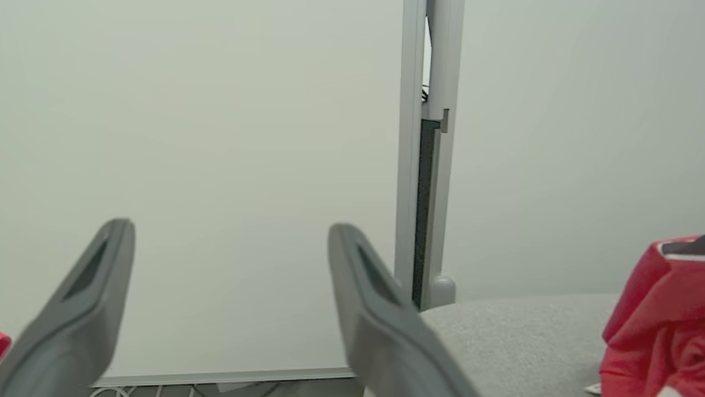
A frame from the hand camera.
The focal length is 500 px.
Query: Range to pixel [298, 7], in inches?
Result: 26 in
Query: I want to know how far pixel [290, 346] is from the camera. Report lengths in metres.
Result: 0.82 m
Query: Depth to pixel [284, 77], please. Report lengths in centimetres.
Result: 69 cm
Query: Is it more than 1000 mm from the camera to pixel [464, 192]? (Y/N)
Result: N
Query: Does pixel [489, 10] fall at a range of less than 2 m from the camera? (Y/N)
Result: Y
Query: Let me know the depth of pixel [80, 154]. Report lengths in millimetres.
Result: 657 mm
